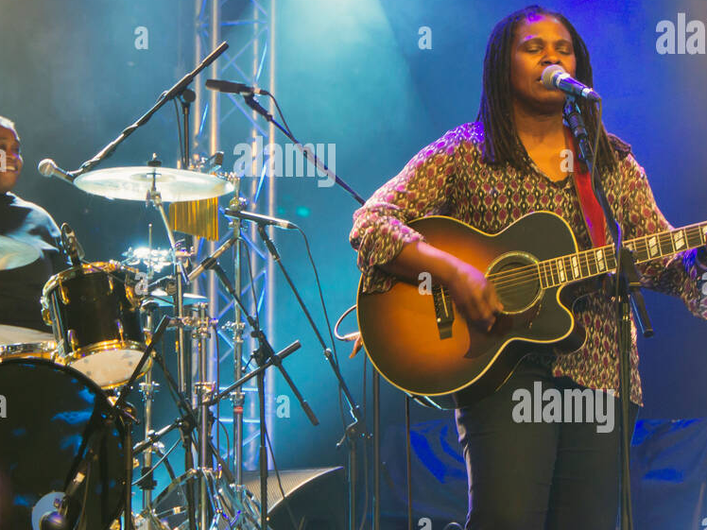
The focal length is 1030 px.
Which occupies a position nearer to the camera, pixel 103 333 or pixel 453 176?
pixel 453 176

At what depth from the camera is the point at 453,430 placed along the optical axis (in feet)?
23.2

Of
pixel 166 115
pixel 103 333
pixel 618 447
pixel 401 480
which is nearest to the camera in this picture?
pixel 618 447

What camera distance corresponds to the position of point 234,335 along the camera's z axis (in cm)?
588

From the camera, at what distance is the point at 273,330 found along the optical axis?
747cm

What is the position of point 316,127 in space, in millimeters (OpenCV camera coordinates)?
(-318, -1175, 8711)

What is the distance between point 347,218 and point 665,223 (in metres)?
5.52

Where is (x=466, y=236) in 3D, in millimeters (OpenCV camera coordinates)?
(362, -93, 3347)

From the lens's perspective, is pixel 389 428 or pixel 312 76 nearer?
pixel 389 428

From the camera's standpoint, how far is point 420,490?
691 centimetres

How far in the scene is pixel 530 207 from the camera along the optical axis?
328 centimetres

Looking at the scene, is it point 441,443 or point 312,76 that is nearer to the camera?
point 441,443

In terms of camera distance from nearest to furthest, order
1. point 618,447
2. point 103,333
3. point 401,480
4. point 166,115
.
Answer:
point 618,447 → point 103,333 → point 401,480 → point 166,115

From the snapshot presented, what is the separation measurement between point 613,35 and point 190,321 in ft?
16.8

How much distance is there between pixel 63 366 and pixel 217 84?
144 cm

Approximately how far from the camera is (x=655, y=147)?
8.67 meters

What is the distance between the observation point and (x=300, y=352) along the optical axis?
8.62 meters

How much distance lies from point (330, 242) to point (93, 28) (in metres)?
2.64

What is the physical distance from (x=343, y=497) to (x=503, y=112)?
3.65m

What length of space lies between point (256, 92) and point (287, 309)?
158 inches

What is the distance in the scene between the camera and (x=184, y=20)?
27.0 feet

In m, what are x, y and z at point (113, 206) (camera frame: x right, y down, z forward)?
(-1.91, -0.47, 8.10)

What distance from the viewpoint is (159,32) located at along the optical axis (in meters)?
8.22
